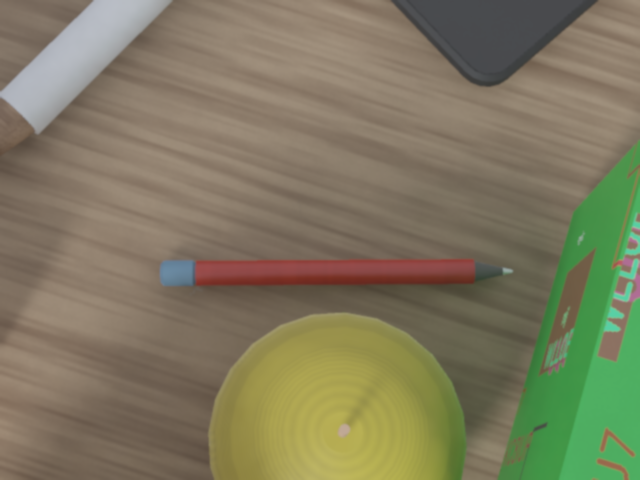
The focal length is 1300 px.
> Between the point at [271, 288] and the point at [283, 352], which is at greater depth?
The point at [271, 288].
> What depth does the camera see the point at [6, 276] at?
39.9 cm.
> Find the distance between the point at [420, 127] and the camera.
41.4 cm.
